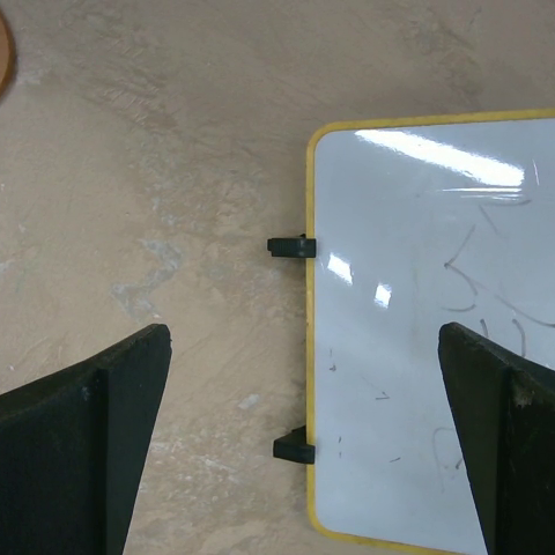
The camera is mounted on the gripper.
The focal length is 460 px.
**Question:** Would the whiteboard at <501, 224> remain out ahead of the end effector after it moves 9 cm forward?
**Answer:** Yes

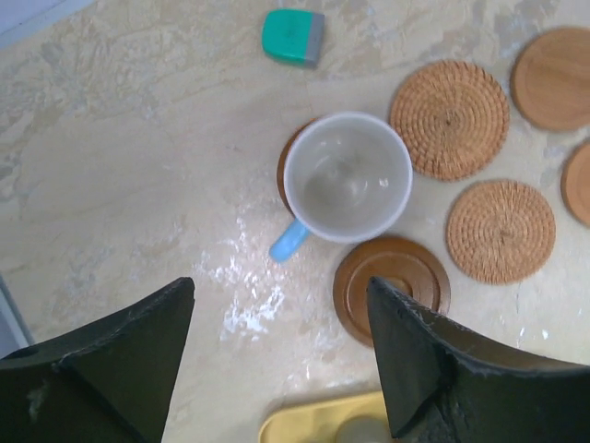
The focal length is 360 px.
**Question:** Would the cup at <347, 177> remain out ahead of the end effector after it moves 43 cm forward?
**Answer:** No

